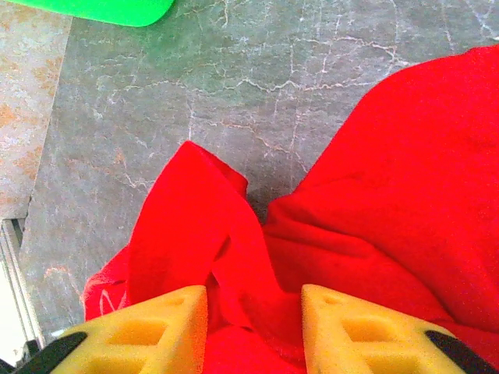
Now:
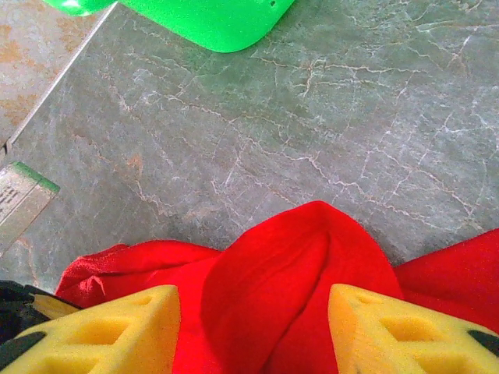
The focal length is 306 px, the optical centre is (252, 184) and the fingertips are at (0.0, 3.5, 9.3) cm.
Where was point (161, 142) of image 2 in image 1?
[133, 130]
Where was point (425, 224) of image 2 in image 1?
[358, 86]
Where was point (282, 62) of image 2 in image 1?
[201, 7]
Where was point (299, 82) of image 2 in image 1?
[218, 16]
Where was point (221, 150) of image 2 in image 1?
[178, 111]
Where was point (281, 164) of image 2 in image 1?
[226, 97]
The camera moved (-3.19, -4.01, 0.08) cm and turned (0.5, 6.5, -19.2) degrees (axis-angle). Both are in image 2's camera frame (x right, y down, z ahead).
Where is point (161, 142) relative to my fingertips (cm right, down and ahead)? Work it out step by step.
In image 1: (133, 130)
Lens distortion: small
Without the rotation = (133, 130) rotated by (-0.5, -6.5, 19.2) degrees = (118, 86)
Parallax in y = 86 - 142 = -56 px
Pixels from centre = 86 - 184 = -98 px
Depth = (focal length * move down - pixels from centre * move ahead) / parallax = (306 * (-4.01) - (-98) * 0.08) / (-56) = (-1227.06 - (-7.84)) / (-56) = -1219.22 / (-56) = 21.8 cm
Right of the camera = (x - centre x) * depth / focal length = (161 - 252) * 21.8 / 306 = -6.5 cm
Down from the camera = (y - centre y) * depth / focal length = (142 - 184) * 21.8 / 306 = -3.0 cm
From the fingertips = (right, down, depth) - fingertips = (-6.5, -3.0, 21.8) - (0.0, 3.5, 9.3) = (-6.5, -6.5, 12.5) cm
Would closing now pinch that exact spot? no
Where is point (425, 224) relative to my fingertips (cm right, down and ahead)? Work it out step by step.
In image 1: (358, 86)
Lens distortion: small
Without the rotation = (358, 86) rotated by (-0.5, -6.5, 19.2) degrees = (345, 126)
Parallax in y = 126 - 224 = -98 px
Pixels from centre = 126 - 184 = -58 px
Depth = (focal length * move down - pixels from centre * move ahead) / parallax = (306 * (-4.01) - (-58) * 0.08) / (-98) = (-1227.06 - (-4.64)) / (-98) = -1222.42 / (-98) = 12.5 cm
Right of the camera = (x - centre x) * depth / focal length = (425 - 252) * 12.5 / 306 = 7.1 cm
Down from the camera = (y - centre y) * depth / focal length = (224 - 184) * 12.5 / 306 = 1.6 cm
From the fingertips = (right, down, depth) - fingertips = (7.1, 1.6, 12.5) - (0.0, 3.5, 9.3) = (7.1, -1.9, 3.2) cm
Would closing now pinch that exact spot? no
